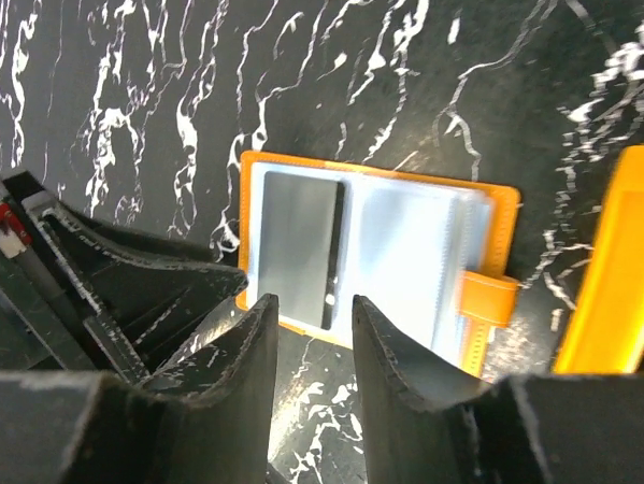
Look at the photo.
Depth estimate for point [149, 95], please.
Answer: about 302 mm
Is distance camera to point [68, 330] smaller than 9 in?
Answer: yes
